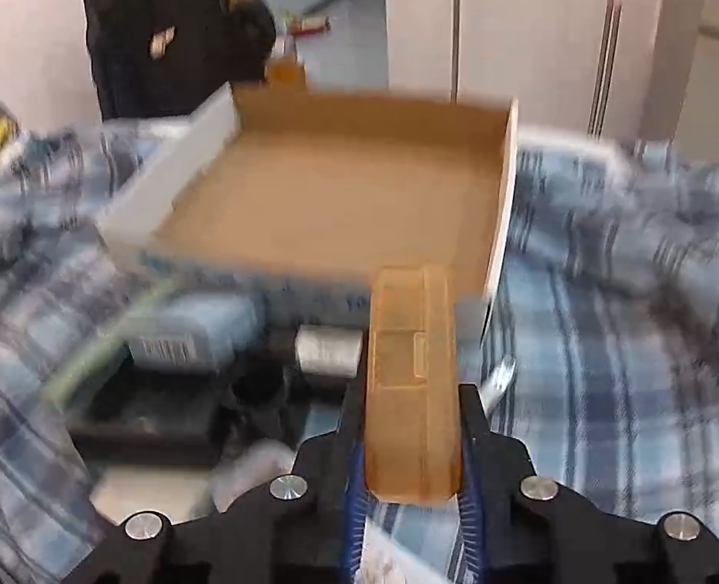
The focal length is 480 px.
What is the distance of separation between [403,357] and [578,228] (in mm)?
205

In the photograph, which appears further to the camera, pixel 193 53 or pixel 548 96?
pixel 548 96

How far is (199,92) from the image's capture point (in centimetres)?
137.2

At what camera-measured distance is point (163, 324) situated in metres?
0.203

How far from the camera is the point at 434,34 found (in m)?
1.487

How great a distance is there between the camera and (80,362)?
0.202m

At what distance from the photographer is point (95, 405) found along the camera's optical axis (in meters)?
0.191

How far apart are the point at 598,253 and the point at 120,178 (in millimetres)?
374

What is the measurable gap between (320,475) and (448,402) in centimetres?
3.3

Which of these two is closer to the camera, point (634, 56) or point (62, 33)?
point (634, 56)

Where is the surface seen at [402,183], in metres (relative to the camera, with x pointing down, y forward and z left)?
(-0.076, 0.329, -0.030)

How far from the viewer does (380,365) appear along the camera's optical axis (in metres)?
0.106

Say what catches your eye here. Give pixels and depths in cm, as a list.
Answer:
- open cardboard tray [344,191]: 32.9 cm
- blue plaid cloth [679,377]: 20.6 cm
- translucent amber plastic box [411,377]: 10.3 cm
- silver cylinder [326,349]: 22.5 cm

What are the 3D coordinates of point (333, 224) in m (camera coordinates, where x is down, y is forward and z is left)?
(-0.044, 0.308, 0.017)

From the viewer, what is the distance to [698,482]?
16.7 cm

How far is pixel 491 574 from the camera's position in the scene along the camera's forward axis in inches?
2.44

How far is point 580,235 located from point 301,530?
24.6cm

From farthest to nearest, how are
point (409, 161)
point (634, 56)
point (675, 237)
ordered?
1. point (634, 56)
2. point (409, 161)
3. point (675, 237)
